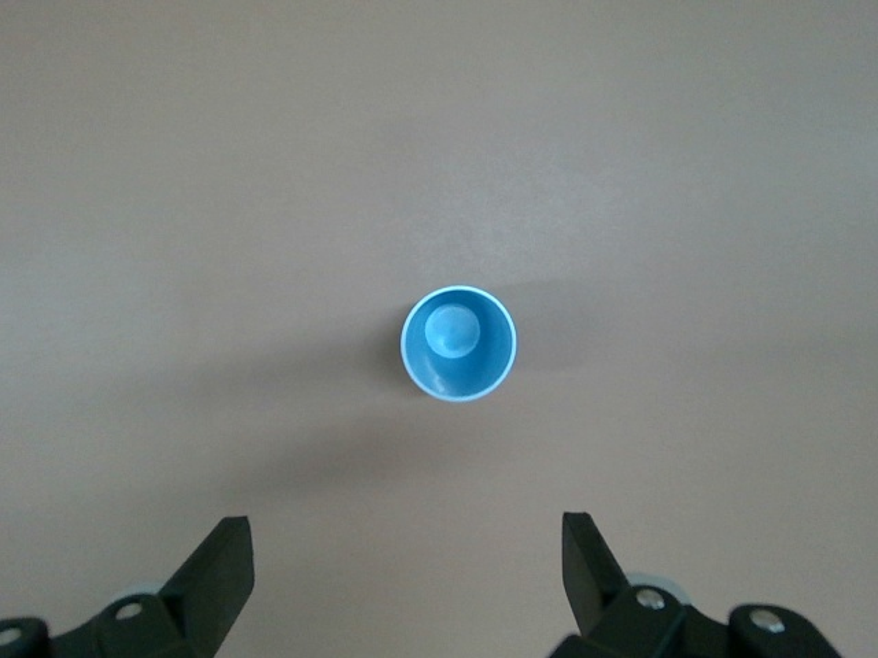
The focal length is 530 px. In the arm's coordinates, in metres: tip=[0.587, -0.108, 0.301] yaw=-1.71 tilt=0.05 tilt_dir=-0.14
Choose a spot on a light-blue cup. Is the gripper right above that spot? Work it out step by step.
Light-blue cup: at (458, 342)
Spot straight below the gripper: (427, 374)
Gap right in the picture: about 0.028 m
Gap up in the picture: about 0.029 m
Picture right, in the arm's axes = (cos(yaw), sin(yaw)) = (cos(-1.71), sin(-1.71)) = (-0.139, -0.990)
Picture up, in the arm's axes = (-sin(yaw), cos(yaw)) = (0.990, -0.139)
Move = gap right * picture right + gap up * picture up = 0.028 * (-0.139, -0.990) + 0.029 * (0.990, -0.139) = (0.025, -0.032) m
Target = tip + move = (0.587, -0.108) + (0.025, -0.032) = (0.612, -0.140) m
Length of the move = sqrt(0.025^2 + (-0.032)^2) = 0.041 m
Lined up (within 0.02 m)? 0.041 >= 0.02, so no
